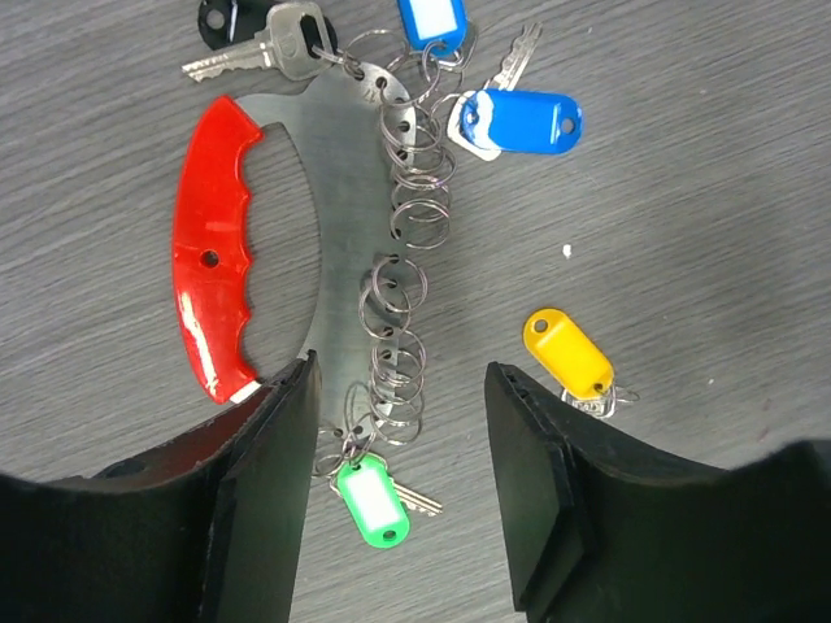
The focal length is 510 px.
If a tape measure were stretched from the silver key at pixel (x=278, y=46) to the blue-tagged key at pixel (x=529, y=122), which way would it unroll in the image, right or left?
A. left
B. right
B
If this image were projected onto a thin screen and watched from behind the screen, would the silver key at pixel (x=278, y=46) appear to the right or left of the blue-tagged key at pixel (x=529, y=122)?
A. right
B. left
A
